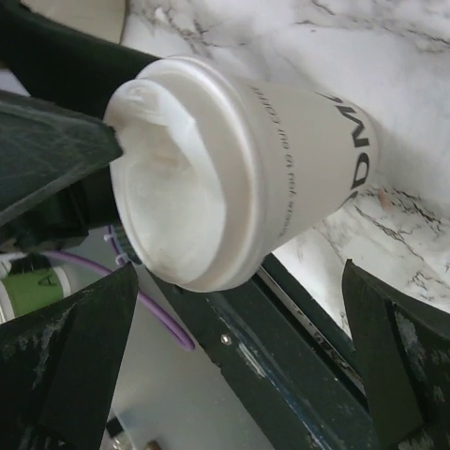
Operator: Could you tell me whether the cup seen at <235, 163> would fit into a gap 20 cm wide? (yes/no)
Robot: Yes.
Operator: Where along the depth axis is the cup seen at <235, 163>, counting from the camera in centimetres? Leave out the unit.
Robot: 11.2
